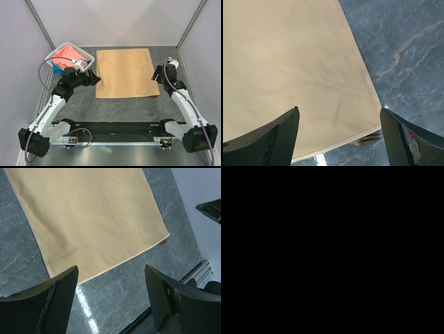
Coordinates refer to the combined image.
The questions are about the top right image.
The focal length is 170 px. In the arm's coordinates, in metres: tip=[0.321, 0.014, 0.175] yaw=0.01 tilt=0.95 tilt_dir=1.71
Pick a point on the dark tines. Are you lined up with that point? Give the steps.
Dark tines: pixel (368, 139)
Where the gripper would land if lowered straight down: (355, 105)
Error right in the picture ≈ 0.022 m
Error up in the picture ≈ -0.060 m
Picture right, in the arm's axes = (cos(yaw), sin(yaw)) = (cos(0.01), sin(0.01)) = (1.000, 0.010)
Picture up, in the arm's axes = (-sin(yaw), cos(yaw)) = (-0.010, 1.000)
Move = error right * picture right + error up * picture up = 0.022 * (1.000, 0.010) + (-0.060) * (-0.010, 1.000) = (0.023, -0.060) m
New position = tip + move = (0.321, 0.014) + (0.023, -0.060) = (0.344, -0.046) m
Length of the move = sqrt(0.023^2 + (-0.060)^2) = 0.064 m
Lined up (within 0.02 m)? 0.064 >= 0.02, so no
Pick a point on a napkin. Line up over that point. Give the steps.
Napkin: pixel (277, 56)
Where the gripper would land if lowered straight down: (355, 105)
Error right in the picture ≈ -0.153 m
Error up in the picture ≈ 0.097 m
Picture right, in the arm's axes = (cos(yaw), sin(yaw)) = (cos(0.01), sin(0.01)) = (1.000, 0.010)
Picture up, in the arm's axes = (-sin(yaw), cos(yaw)) = (-0.010, 1.000)
Move = error right * picture right + error up * picture up = -0.153 * (1.000, 0.010) + 0.097 * (-0.010, 1.000) = (-0.154, 0.095) m
New position = tip + move = (0.321, 0.014) + (-0.154, 0.095) = (0.167, 0.109) m
Length of the move = sqrt((-0.154)^2 + 0.095^2) = 0.181 m
Already lined up (within 0.02 m)? 0.181 >= 0.02, so no
